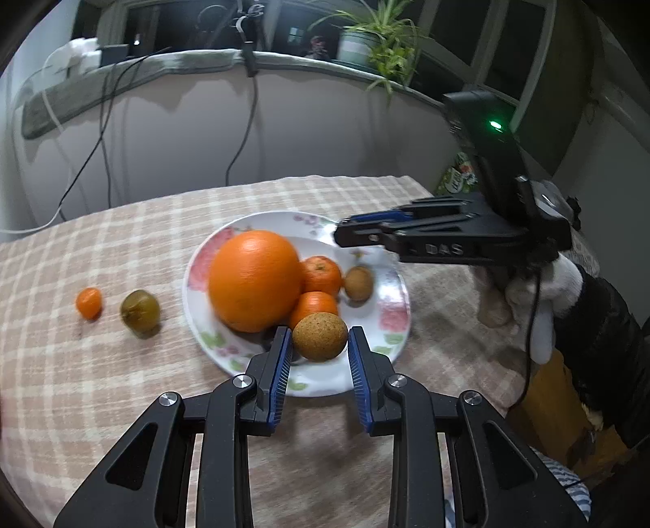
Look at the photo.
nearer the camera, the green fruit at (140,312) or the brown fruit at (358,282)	The green fruit
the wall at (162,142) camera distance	13.3 inches
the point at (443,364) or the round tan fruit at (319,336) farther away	The point at (443,364)
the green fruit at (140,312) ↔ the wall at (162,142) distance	14.0 inches
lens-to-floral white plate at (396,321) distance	7.3 inches
